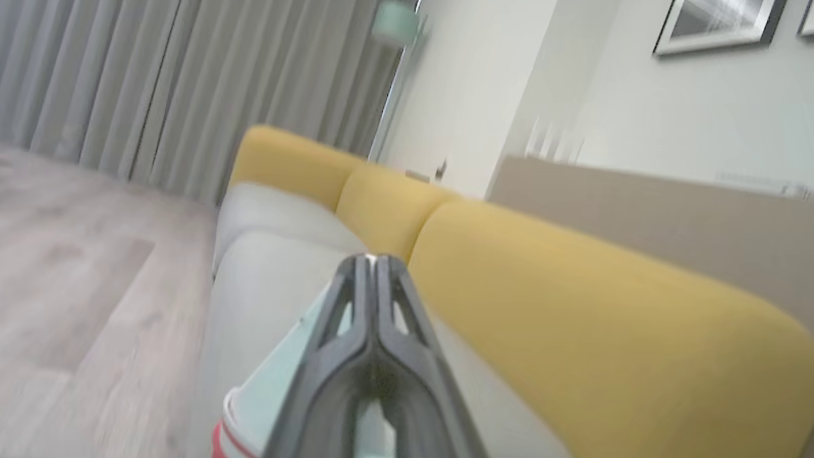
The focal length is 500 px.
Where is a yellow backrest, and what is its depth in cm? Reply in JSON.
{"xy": [657, 363], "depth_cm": 77.4}
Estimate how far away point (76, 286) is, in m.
1.545
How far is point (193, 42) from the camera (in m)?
3.320
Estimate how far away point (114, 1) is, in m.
3.148
